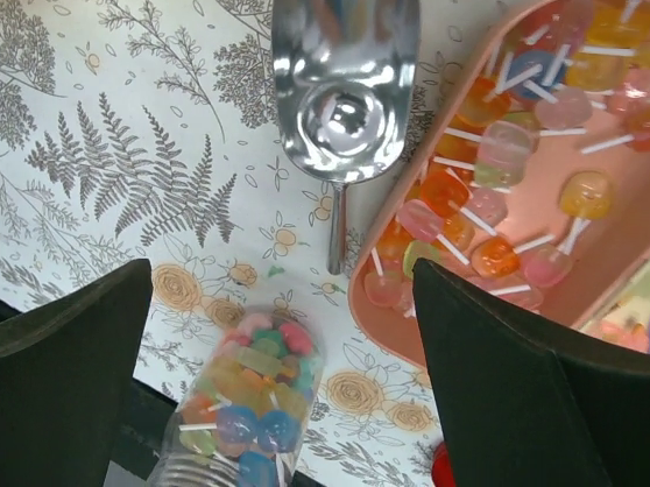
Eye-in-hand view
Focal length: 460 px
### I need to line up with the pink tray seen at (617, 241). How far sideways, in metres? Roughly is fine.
right: 0.15

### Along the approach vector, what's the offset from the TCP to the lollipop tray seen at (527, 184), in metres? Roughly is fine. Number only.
0.07

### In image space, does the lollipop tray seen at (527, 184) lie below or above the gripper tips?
above

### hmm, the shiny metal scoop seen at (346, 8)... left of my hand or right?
right

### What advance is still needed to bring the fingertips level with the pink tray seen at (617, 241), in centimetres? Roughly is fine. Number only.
4

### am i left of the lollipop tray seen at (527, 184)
yes

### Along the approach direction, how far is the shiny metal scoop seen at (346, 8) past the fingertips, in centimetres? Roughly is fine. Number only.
8

